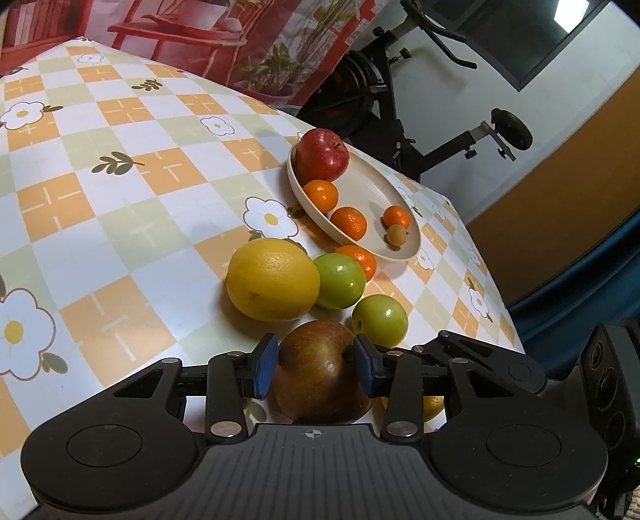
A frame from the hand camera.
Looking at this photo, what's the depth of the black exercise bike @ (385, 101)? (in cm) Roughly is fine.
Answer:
Depth: 115 cm.
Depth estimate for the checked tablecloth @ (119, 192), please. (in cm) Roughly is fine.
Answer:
Estimated at 19 cm.
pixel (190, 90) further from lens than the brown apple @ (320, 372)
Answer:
yes
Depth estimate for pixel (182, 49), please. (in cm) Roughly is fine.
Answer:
61 cm, roughly.
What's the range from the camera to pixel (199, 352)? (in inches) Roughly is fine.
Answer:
About 7 in from the camera.
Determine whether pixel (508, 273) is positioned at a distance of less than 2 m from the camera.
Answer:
yes
